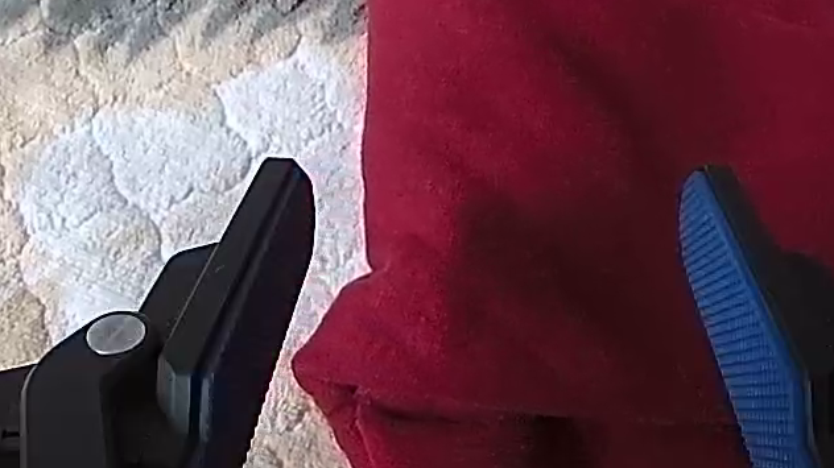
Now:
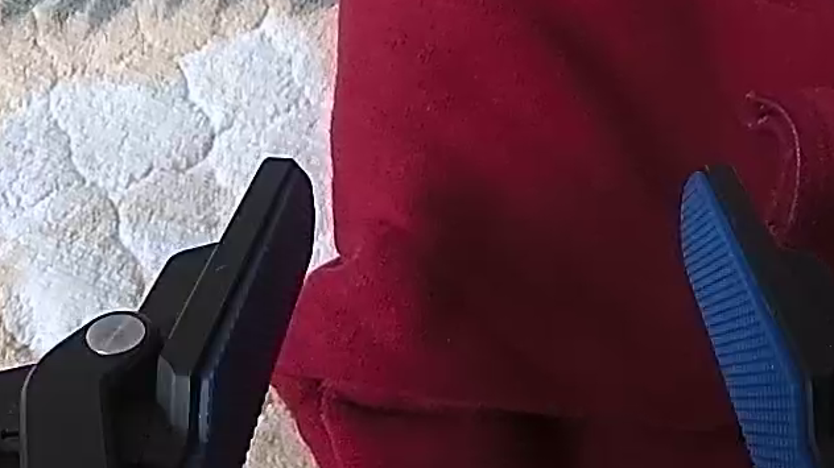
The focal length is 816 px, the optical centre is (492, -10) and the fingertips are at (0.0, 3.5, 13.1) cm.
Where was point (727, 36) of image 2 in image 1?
[741, 54]
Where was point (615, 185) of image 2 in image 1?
[629, 197]
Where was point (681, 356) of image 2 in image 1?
[688, 359]
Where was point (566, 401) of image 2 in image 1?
[583, 404]
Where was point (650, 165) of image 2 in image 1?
[662, 177]
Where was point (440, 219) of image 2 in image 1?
[463, 232]
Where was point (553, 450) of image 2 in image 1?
[574, 452]
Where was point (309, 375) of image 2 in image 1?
[343, 382]
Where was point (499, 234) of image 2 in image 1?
[518, 244]
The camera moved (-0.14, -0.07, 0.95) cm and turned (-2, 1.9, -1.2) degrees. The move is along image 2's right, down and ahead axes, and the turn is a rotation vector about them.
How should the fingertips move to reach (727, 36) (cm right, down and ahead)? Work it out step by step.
Same point in image 1: (741, 54)
Lens distortion: too large to triangulate
Depth ≈ 22.2 cm
Right of the camera ≈ 6.6 cm
Down from the camera ≈ 1.3 cm
Offset = (right, down, depth) − fingertips = (6.6, 1.3, 22.2) − (0.0, 3.5, 13.1) = (6.6, -2.2, 9.1) cm
If I closed now, would that point be between the fingertips? no
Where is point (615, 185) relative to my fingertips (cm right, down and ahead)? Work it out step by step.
Same point in image 1: (629, 197)
Lens distortion: too large to triangulate
Depth ≈ 16.6 cm
Right of the camera ≈ 2.6 cm
Down from the camera ≈ 4.1 cm
Offset = (right, down, depth) − fingertips = (2.6, 4.1, 16.6) − (0.0, 3.5, 13.1) = (2.6, 0.6, 3.5) cm
If I closed now, would that point be between the fingertips? no
